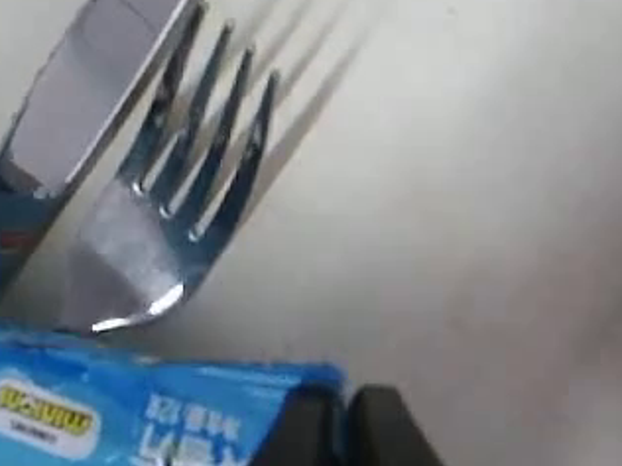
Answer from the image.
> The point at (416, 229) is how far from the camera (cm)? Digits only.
17
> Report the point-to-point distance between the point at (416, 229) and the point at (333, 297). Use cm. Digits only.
2
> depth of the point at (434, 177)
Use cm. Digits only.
17
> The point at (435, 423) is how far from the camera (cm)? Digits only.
18
